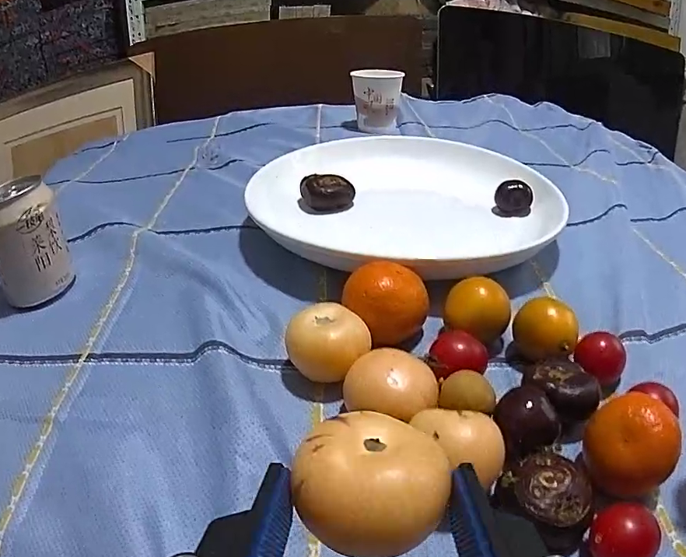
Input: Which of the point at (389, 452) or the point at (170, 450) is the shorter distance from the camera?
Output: Of the point at (389, 452) and the point at (170, 450), the lower depth value goes to the point at (389, 452).
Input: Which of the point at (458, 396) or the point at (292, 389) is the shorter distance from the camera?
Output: Of the point at (458, 396) and the point at (292, 389), the lower depth value goes to the point at (458, 396).
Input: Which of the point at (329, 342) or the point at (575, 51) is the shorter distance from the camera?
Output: Of the point at (329, 342) and the point at (575, 51), the lower depth value goes to the point at (329, 342).
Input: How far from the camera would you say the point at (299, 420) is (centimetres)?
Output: Seen from the camera, the point at (299, 420) lies at a depth of 21.9 centimetres.
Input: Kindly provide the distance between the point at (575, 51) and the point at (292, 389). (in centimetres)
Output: The straight-line distance between the point at (575, 51) and the point at (292, 389) is 157.9 centimetres.
